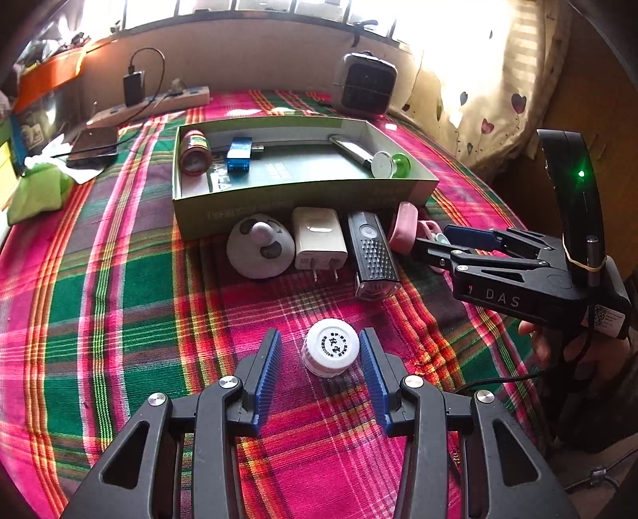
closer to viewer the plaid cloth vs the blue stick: the plaid cloth
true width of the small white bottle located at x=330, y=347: 0.026m
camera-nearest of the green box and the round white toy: the round white toy
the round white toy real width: 0.041m
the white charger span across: 0.031m
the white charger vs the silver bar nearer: the white charger
